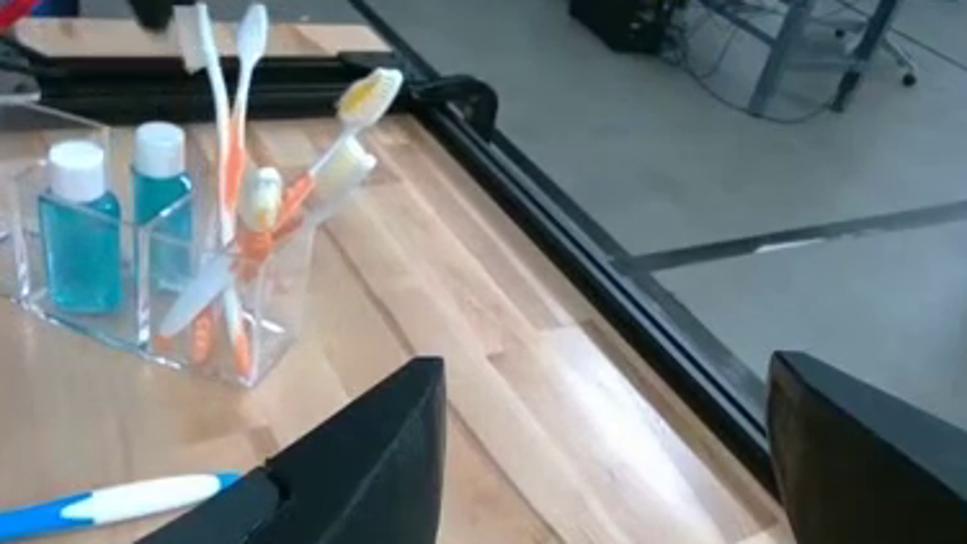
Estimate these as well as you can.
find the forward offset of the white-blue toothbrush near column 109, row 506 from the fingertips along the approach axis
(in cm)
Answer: Approximately 18.6 centimeters.
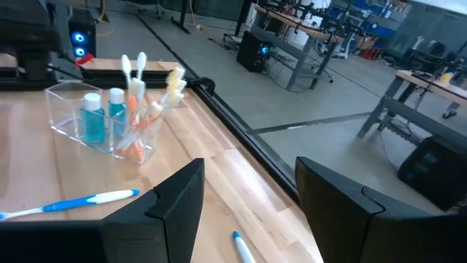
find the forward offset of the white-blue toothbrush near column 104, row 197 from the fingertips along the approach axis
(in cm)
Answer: Approximately 18.6 centimeters.
